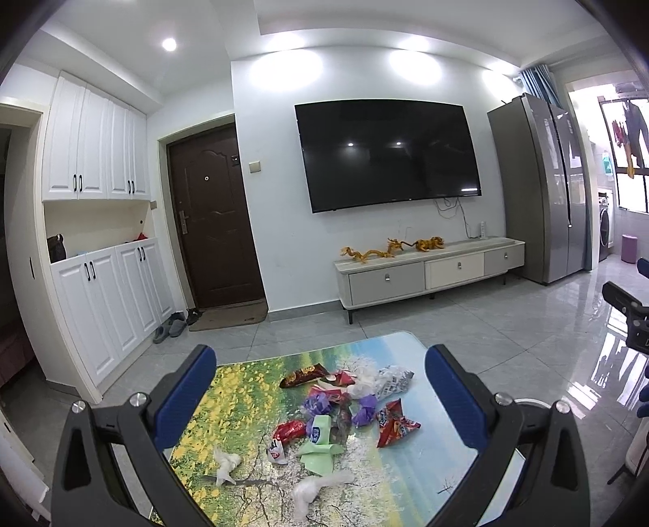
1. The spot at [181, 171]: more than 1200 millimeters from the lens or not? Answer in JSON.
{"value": true}
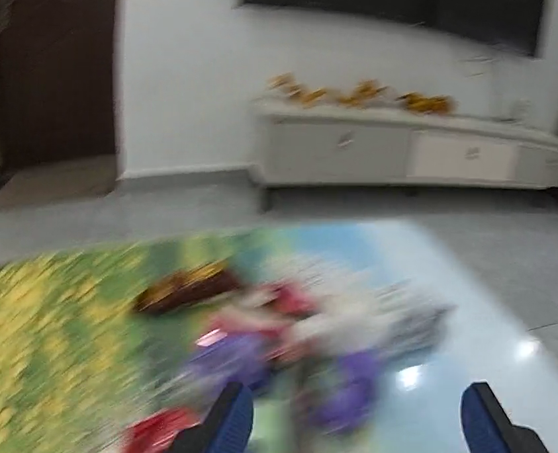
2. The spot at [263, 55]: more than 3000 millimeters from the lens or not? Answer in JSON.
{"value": false}
